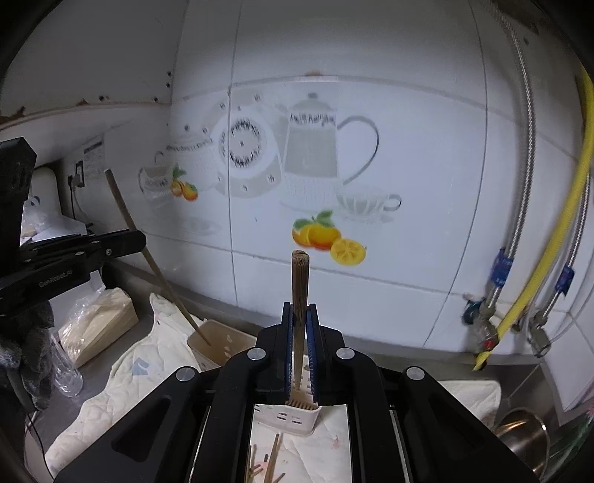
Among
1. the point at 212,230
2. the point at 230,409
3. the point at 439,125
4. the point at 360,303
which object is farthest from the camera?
the point at 212,230

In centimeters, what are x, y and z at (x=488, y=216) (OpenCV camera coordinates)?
(23.8, -4.5, 20.7)

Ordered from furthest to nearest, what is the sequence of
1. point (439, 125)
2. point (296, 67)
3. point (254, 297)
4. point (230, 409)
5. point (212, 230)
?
point (254, 297) → point (212, 230) → point (296, 67) → point (439, 125) → point (230, 409)

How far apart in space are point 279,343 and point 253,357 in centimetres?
1.5

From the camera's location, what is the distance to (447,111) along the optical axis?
18.0 centimetres

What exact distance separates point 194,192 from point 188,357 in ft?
1.038

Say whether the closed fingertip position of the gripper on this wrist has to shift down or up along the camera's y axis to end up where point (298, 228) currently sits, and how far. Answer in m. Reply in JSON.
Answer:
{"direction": "up", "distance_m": 0.068}

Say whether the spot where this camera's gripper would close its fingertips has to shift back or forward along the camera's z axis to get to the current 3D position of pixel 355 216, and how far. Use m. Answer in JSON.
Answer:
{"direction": "forward", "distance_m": 0.140}

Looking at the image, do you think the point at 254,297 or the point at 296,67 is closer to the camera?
the point at 296,67

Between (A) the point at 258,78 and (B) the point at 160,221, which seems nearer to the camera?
(A) the point at 258,78

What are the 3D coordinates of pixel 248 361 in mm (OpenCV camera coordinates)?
(-17, 38, 73)

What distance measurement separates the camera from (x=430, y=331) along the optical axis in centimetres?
29.5

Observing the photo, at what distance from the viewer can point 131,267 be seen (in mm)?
483

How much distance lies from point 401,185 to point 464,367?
317 millimetres

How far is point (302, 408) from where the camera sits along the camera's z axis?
242 mm

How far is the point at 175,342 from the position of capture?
16.05 inches

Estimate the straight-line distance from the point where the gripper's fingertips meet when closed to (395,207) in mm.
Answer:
189

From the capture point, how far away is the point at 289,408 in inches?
9.23

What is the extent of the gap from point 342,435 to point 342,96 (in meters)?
0.476

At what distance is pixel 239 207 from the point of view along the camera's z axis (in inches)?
12.47

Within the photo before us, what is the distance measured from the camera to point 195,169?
314mm

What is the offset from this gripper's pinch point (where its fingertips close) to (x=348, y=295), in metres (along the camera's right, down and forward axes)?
(0.074, 0.025, 0.188)

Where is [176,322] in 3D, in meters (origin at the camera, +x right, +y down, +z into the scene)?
(-0.247, 0.144, 0.410)

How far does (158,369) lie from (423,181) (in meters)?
0.536

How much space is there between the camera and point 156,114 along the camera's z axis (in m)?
0.294

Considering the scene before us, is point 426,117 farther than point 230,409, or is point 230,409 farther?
point 426,117

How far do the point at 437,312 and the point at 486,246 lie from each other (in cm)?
11.9
